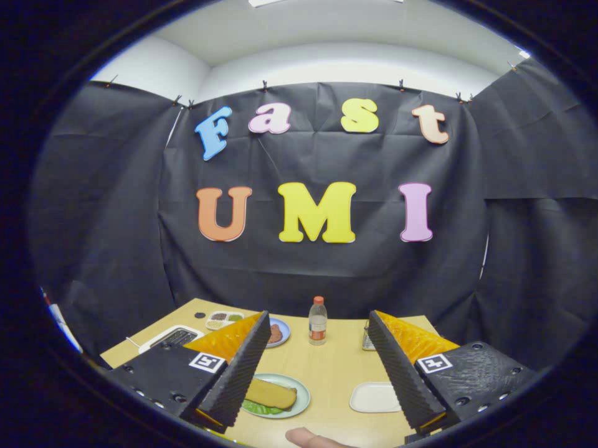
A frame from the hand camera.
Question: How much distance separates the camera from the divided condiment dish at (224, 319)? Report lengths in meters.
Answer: 0.720m from the camera.

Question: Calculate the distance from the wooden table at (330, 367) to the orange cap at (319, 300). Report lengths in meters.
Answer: Around 0.265m, point to point.

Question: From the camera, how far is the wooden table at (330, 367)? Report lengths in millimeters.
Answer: Roughly 457mm from the viewpoint.

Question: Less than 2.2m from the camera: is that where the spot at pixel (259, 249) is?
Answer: Yes

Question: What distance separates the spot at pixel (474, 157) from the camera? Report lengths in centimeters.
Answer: 67.4cm from the camera.

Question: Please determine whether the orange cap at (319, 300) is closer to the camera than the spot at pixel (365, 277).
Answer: Yes

